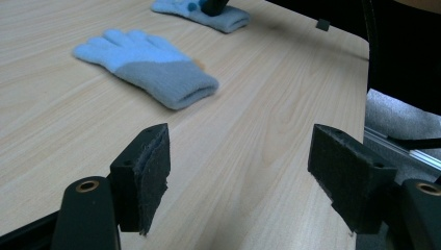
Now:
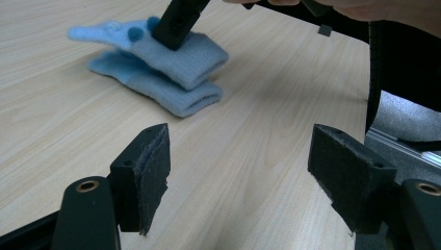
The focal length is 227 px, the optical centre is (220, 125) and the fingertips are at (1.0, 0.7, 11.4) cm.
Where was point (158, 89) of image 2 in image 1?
[150, 79]
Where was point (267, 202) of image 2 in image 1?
[265, 202]
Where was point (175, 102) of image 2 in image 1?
[167, 94]
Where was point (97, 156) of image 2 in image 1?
[81, 150]
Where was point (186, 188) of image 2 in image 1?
[179, 185]
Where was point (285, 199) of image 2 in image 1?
[283, 198]
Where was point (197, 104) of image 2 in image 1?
[191, 96]
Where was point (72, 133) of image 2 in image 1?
[54, 125]
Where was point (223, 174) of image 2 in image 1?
[218, 171]
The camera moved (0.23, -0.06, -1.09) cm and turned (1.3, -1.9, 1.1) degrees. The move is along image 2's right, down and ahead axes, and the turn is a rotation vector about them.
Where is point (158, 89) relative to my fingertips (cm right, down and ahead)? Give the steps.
In image 1: (150, 79)
Lens distortion: small
Corrected for the turn = (150, 79) rotated by (-1.3, 1.9, -1.1) degrees = (158, 86)
Disparity in y = 86 - 89 = -3 px, too small to triangulate
Estimated depth: about 19.4 cm
Right of the camera = (x - centre x) * depth / focal length = (158 - 220) * 19.4 / 227 = -5.3 cm
Down from the camera = (y - centre y) * depth / focal length = (89 - 125) * 19.4 / 227 = -3.1 cm
Offset = (right, down, depth) - fingertips = (-5.3, -3.1, 19.4) - (1.0, 0.7, 11.4) = (-6.3, -3.8, 8.0) cm
Between the fingers? no
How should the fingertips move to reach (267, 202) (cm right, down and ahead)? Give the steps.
In image 1: (265, 202)
Lens distortion: small
Corrected for the turn = (265, 202) rotated by (-1.3, 1.9, -1.1) degrees = (275, 207)
Disparity in x = 275 - 267 = 8 px, too small to triangulate
Estimated depth: about 15.3 cm
Right of the camera = (x - centre x) * depth / focal length = (267 - 220) * 15.3 / 227 = 3.2 cm
Down from the camera = (y - centre y) * depth / focal length = (202 - 125) * 15.3 / 227 = 5.2 cm
Offset = (right, down, depth) - fingertips = (3.2, 5.2, 15.3) - (1.0, 0.7, 11.4) = (2.2, 4.5, 3.9) cm
Between the fingers? no
